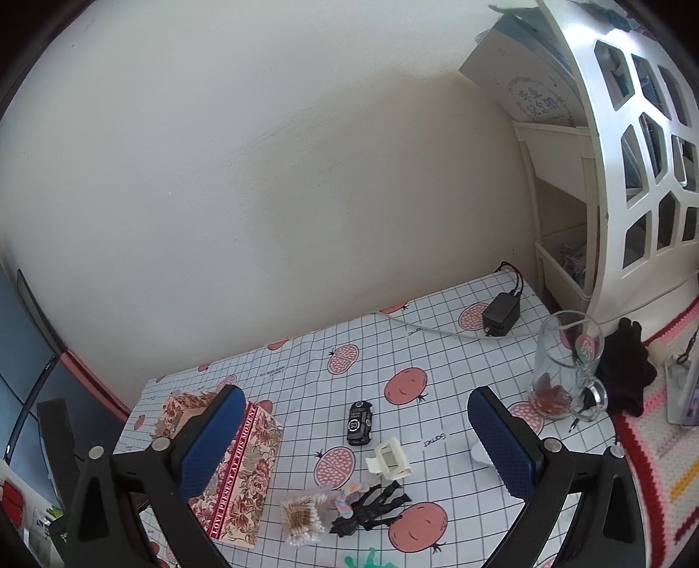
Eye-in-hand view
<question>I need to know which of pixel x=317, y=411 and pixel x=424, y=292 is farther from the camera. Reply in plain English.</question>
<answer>For pixel x=317, y=411 versus pixel x=424, y=292, the deeper object is pixel x=424, y=292.</answer>
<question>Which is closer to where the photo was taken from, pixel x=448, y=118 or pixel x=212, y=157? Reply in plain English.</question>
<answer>Of pixel x=448, y=118 and pixel x=212, y=157, the camera is closer to pixel x=448, y=118.</answer>
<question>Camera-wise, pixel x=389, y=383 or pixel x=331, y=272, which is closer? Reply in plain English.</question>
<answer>For pixel x=389, y=383 versus pixel x=331, y=272, closer to the camera is pixel x=389, y=383.</answer>
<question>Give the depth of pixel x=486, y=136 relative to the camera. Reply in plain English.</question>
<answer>From the lens, pixel x=486, y=136 is about 38.6 cm away.</answer>
